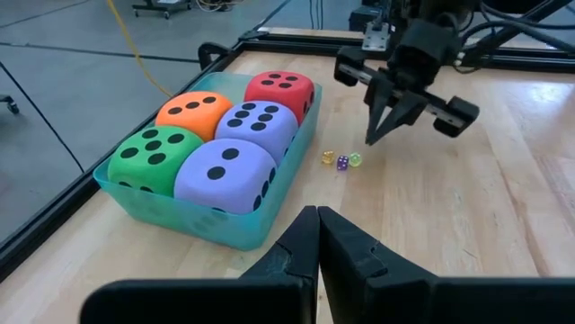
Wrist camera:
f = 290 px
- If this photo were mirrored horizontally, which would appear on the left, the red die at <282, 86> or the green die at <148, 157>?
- The red die
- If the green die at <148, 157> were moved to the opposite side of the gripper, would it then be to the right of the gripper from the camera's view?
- Yes
